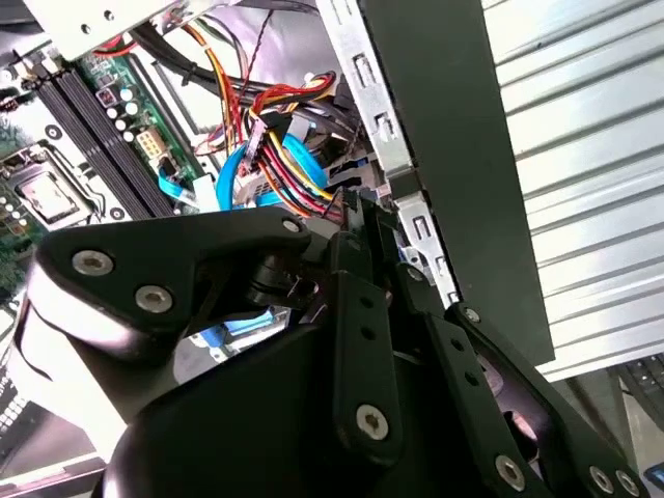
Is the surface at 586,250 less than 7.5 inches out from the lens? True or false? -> False.
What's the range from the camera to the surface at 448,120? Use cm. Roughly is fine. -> Somewhere near 15 centimetres.
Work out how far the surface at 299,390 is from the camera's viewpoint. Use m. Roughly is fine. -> I'd estimate 0.07 metres.
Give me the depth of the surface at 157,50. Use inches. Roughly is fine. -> 9 inches from the camera.
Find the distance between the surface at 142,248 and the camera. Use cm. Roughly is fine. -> The surface at 142,248 sits about 8 centimetres away.
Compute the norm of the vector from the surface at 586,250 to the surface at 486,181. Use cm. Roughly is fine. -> Just about 30 centimetres.
